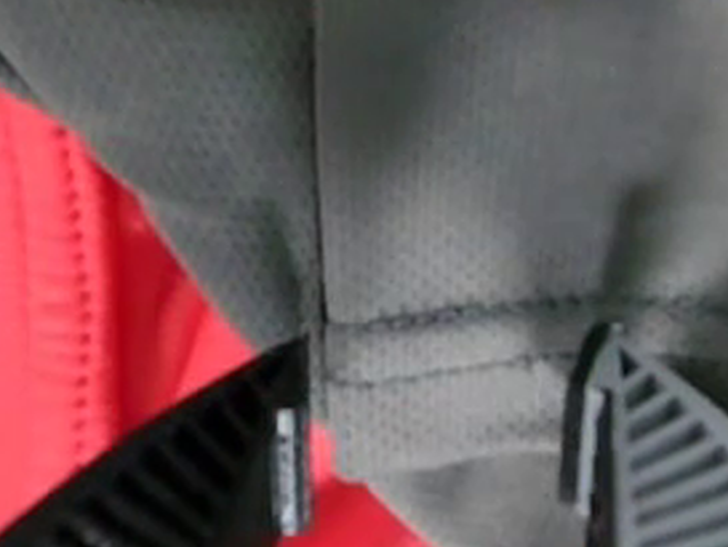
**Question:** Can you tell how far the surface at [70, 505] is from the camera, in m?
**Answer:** 0.101 m

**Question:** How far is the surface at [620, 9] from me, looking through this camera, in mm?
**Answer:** 120 mm

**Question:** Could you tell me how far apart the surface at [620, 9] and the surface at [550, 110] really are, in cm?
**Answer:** 1.2 cm

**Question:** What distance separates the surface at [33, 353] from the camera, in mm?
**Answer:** 144 mm

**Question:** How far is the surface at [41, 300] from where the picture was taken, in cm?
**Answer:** 14.2 cm

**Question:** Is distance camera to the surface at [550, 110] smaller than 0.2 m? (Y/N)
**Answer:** Y

